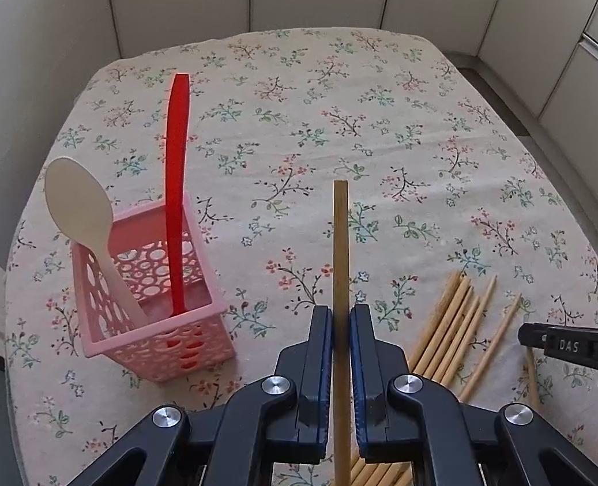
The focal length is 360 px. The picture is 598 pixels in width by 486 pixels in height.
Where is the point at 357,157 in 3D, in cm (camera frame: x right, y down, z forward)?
(6.2, -9.2, 37.1)

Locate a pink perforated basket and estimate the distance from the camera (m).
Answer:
(157,310), 0.257 m

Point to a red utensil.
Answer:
(177,177)

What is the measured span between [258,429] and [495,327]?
0.27 m

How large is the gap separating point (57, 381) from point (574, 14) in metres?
1.20

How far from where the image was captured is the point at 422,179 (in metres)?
0.36

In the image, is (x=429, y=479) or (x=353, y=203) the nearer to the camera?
(x=429, y=479)

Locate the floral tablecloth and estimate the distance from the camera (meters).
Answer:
(318, 108), 0.414 meters

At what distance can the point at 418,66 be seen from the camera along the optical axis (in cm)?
48.9

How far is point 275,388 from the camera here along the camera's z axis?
80 millimetres

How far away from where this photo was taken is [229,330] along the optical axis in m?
0.26

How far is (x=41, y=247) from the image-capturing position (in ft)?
0.91

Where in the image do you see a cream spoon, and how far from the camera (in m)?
(82, 212), 0.165 m

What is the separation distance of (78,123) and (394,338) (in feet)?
1.45

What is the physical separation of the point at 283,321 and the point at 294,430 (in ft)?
0.64

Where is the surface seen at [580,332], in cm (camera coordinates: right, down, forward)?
(14.7, 5.1, 14.1)

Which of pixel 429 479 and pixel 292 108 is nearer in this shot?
pixel 429 479

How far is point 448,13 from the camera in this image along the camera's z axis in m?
0.90

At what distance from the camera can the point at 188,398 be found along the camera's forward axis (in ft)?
0.75

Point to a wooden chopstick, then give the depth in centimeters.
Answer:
(341, 247), 14.0 centimeters

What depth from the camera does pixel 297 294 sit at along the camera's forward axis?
27.8 centimetres

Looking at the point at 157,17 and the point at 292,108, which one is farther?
the point at 157,17
